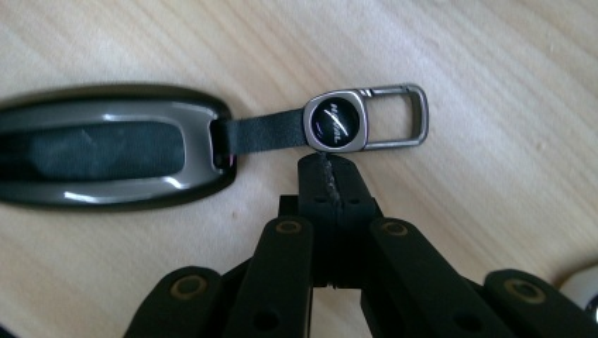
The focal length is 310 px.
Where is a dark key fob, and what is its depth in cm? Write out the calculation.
Pixel: (109, 144)
Endpoints: (117, 86), (117, 203)
Size in pixels = 203 − 86 = 117 px
Physical size ≈ 3.7 cm
Depth = focal length × physical size ÷ size in pixels = 310 × 3.7 ÷ 117 = 9.8 cm
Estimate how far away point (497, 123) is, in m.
0.109
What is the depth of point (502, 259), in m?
0.118
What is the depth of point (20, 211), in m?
0.111
